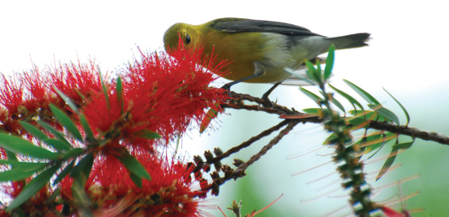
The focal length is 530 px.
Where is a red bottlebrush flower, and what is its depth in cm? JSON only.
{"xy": [158, 97], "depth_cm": 32.2}
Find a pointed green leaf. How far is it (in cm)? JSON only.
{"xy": [33, 187], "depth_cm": 28.4}
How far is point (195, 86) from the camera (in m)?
0.358
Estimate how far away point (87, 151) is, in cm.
29.5
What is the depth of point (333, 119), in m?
0.251
